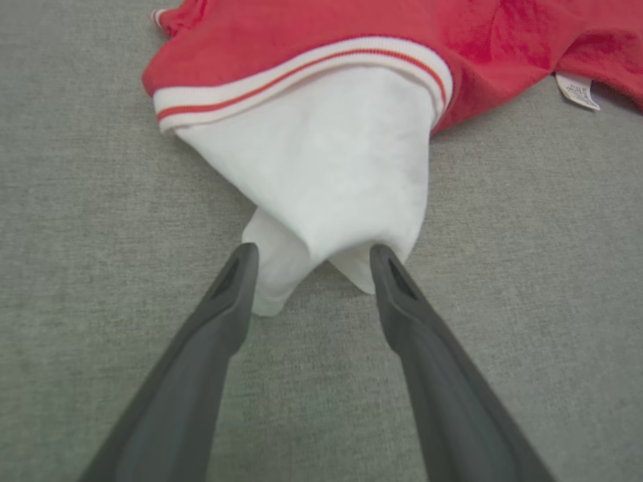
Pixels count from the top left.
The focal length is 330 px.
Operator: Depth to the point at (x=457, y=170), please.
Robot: Close to 16.5 cm.
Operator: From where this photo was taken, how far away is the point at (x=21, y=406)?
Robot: 10.1 cm or so.
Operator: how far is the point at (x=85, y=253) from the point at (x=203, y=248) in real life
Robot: Roughly 4.1 cm in a straight line.
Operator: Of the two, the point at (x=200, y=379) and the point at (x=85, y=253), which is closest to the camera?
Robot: The point at (x=200, y=379) is closer.
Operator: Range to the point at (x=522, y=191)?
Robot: Roughly 16.8 cm from the viewpoint.
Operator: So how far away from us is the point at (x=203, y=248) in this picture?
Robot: About 12.7 cm from the camera.
